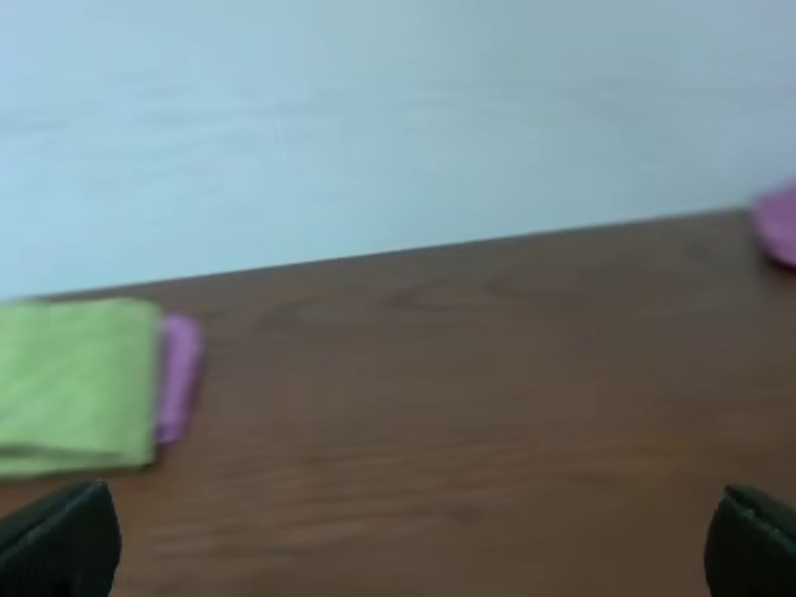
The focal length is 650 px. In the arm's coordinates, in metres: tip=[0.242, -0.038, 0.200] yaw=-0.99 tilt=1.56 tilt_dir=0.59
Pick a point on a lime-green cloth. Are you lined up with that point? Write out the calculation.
Lime-green cloth: pixel (8, 394)
Spot straight below the gripper: below the picture
Gap right in the picture: about -0.227 m
Gap up in the picture: about 0.229 m
Picture right, in the arm's axes = (cos(yaw), sin(yaw)) = (cos(-0.99), sin(-0.99)) = (0.549, -0.836)
Picture up, in the arm's axes = (-sin(yaw), cos(yaw)) = (0.836, 0.549)
Move = gap right * picture right + gap up * picture up = -0.227 * (0.549, -0.836) + 0.229 * (0.836, 0.549) = (0.067, 0.315) m
Target = tip + move = (0.242, -0.038) + (0.067, 0.315) = (0.309, 0.277) m
Distance to move = sqrt(0.067^2 + 0.315^2) = 0.322 m
Lined up (within 0.02 m)? 0.322 >= 0.02, so no
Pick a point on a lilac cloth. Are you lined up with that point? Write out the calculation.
Lilac cloth: pixel (182, 332)
Spot straight below the gripper: below the picture
Gap right in the picture: about -0.169 m
Gap up in the picture: about 0.350 m
Picture right, in the arm's axes = (cos(yaw), sin(yaw)) = (cos(-0.99), sin(-0.99)) = (0.549, -0.836)
Picture up, in the arm's axes = (-sin(yaw), cos(yaw)) = (0.836, 0.549)
Move = gap right * picture right + gap up * picture up = -0.169 * (0.549, -0.836) + 0.350 * (0.836, 0.549) = (0.200, 0.333) m
Target = tip + move = (0.242, -0.038) + (0.200, 0.333) = (0.442, 0.295) m
Distance to move = sqrt(0.200^2 + 0.333^2) = 0.388 m
Lined up (within 0.02 m)? 0.388 >= 0.02, so no
